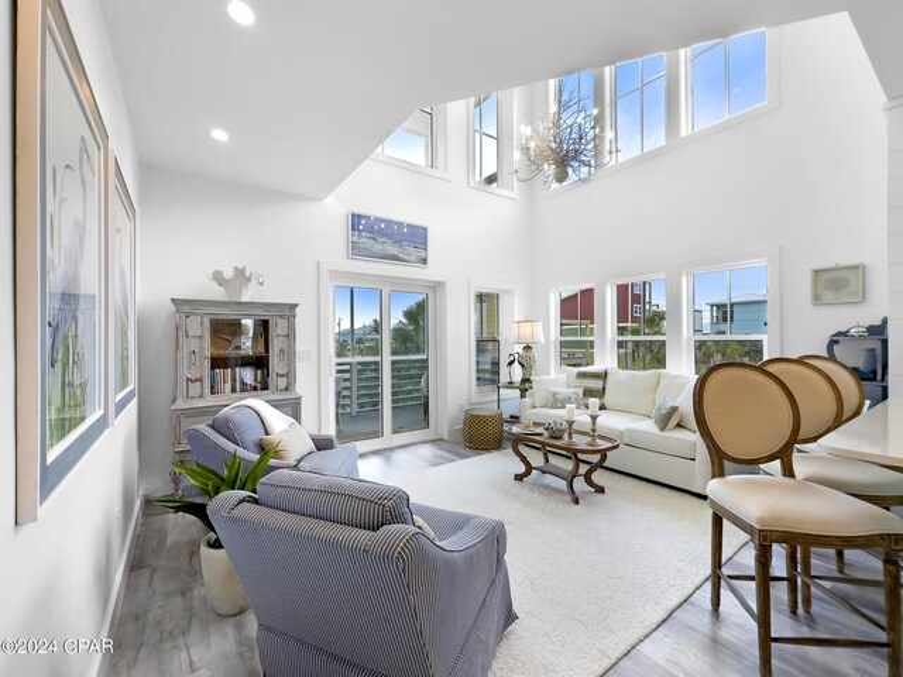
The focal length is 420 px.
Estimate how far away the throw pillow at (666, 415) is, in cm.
373.4
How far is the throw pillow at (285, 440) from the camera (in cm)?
287.5
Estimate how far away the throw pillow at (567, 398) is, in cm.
473.4
